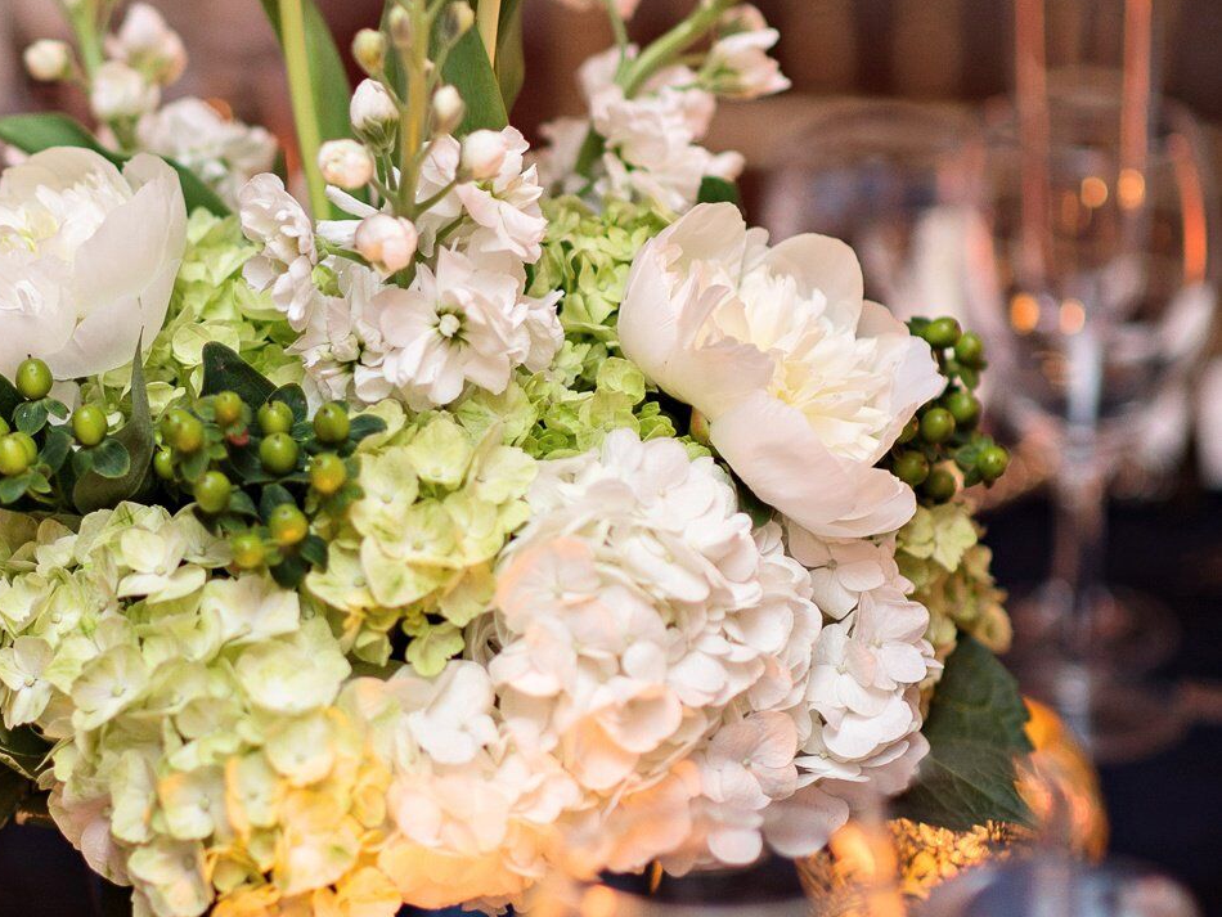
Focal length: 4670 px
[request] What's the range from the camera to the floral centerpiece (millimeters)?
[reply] 1173 millimeters
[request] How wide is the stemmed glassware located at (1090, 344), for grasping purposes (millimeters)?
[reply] 73 millimeters
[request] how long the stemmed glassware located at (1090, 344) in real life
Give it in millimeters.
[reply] 231 millimeters
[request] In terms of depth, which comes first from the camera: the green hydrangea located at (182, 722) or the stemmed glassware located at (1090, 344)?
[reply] the green hydrangea
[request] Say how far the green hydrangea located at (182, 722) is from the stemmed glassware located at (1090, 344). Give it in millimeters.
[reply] 561 millimeters
